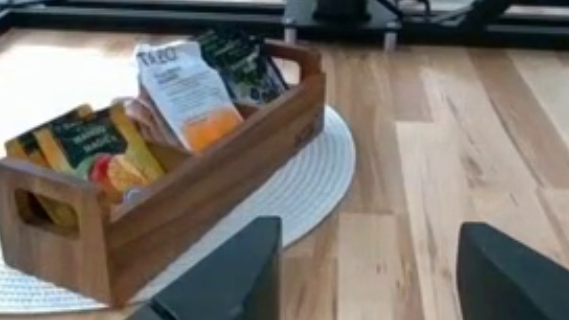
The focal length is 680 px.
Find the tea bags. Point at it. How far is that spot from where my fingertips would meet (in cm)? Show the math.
Where the fingertips would meet: at (385, 255), depth ~ 11.0 cm
Tea bags: at (187, 97), depth ~ 41.4 cm
Forward = object depth - fingertip depth = 41.4 - 11.0 = 30.4 cm
Right of the fingertips ~ -9.3 cm
Down from the fingertips ~ -4.3 cm
Straight-line distance = sqrt(forward**2 + right**2 + down**2) = sqrt(30.4**2 + (-9.3)**2 + (-4.3)**2) = 32.1 cm
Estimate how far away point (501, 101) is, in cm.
60.3
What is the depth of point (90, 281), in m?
0.34
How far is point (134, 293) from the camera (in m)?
0.35
